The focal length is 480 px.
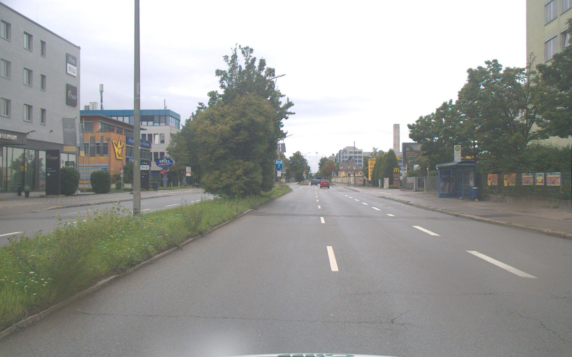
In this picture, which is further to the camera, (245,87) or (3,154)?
(3,154)

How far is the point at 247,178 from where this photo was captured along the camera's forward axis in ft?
86.5

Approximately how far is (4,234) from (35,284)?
11203 millimetres

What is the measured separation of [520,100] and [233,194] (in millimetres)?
18219

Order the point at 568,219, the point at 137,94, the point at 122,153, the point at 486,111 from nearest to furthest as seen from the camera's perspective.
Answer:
the point at 137,94 < the point at 568,219 < the point at 486,111 < the point at 122,153

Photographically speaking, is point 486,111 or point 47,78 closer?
point 486,111

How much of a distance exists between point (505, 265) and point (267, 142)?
1995 cm

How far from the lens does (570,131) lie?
21.7 m

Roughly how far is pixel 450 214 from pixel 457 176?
578 inches

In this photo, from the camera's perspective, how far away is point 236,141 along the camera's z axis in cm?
2567

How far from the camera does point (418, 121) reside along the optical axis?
1814 inches

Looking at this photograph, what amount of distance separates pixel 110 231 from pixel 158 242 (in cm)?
90

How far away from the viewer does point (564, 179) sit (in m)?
23.3

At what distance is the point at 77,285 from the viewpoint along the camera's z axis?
229 inches

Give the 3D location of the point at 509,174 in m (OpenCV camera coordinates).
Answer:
(13.03, -0.07, 28.60)

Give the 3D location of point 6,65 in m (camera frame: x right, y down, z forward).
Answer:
(-24.24, -9.02, 41.08)

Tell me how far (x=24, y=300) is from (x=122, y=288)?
1.83 meters

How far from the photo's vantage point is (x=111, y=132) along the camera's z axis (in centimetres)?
7400

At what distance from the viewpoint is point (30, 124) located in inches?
1737

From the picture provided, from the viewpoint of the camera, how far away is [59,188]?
39.2 meters

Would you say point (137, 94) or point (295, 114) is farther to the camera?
point (295, 114)

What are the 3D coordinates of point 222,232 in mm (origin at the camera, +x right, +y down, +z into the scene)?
(-1959, 1550, 13720)

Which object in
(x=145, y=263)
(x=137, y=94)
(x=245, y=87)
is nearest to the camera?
(x=145, y=263)
